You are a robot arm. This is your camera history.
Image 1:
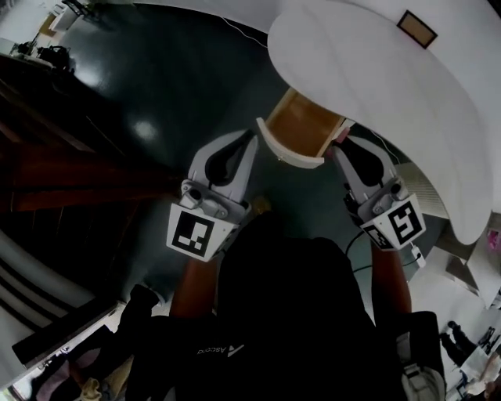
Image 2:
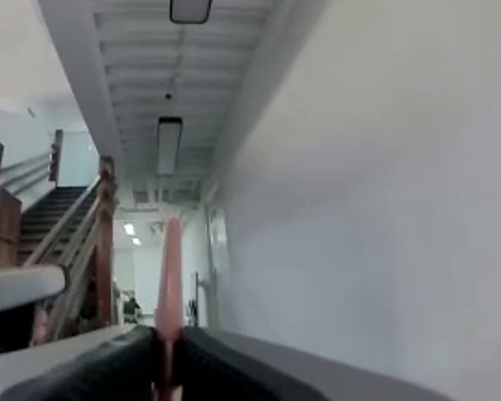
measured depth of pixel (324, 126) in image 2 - 1.4 metres
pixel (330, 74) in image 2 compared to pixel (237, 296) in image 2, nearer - pixel (330, 74) in image 2
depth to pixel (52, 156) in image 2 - 4.8 metres
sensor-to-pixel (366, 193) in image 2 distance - 1.2 metres
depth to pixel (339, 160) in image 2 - 1.3 metres
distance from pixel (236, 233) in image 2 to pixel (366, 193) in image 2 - 2.0 metres
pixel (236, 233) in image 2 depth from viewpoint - 3.1 metres
